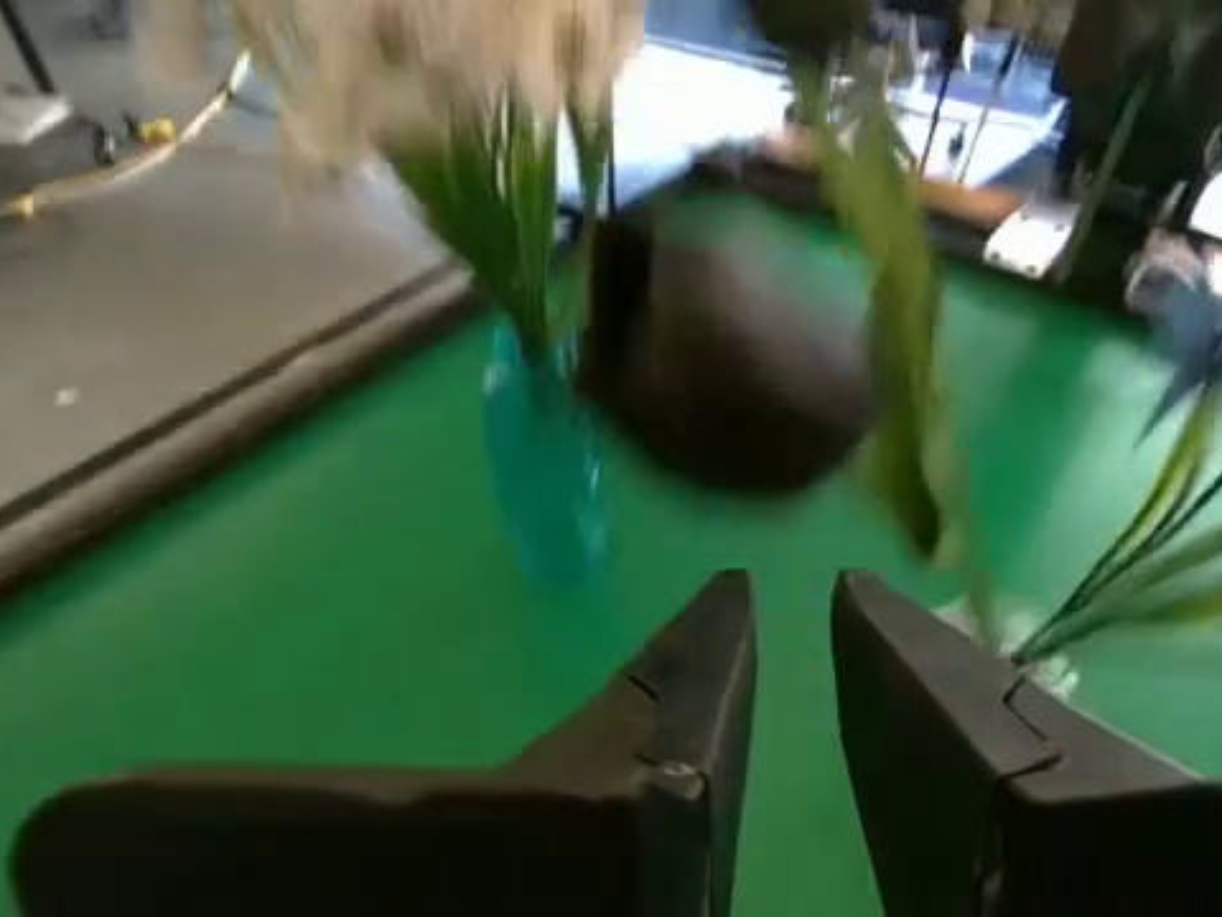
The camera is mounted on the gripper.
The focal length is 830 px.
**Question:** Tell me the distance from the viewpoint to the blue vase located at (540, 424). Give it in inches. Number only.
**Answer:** 14.5

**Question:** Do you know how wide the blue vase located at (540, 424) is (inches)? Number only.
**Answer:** 2.0

